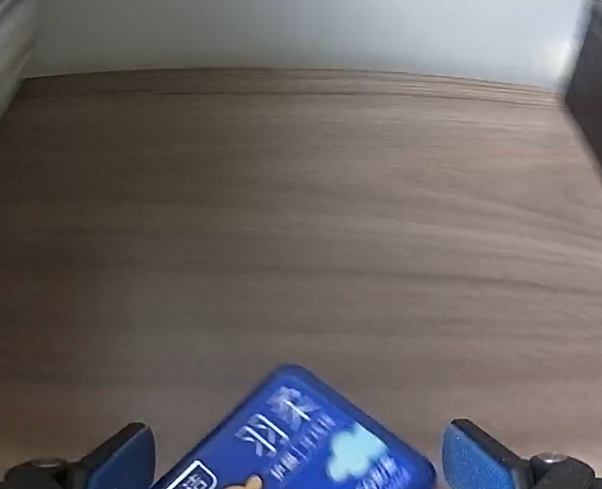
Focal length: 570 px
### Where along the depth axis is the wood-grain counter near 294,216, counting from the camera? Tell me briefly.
About 25.8cm.

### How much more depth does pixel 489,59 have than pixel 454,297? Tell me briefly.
About 12.1cm further away.

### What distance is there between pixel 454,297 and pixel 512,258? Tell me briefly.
It's about 3.9cm.

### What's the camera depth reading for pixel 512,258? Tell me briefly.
Estimated at 24.5cm.

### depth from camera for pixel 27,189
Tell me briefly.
That's 26.8cm.

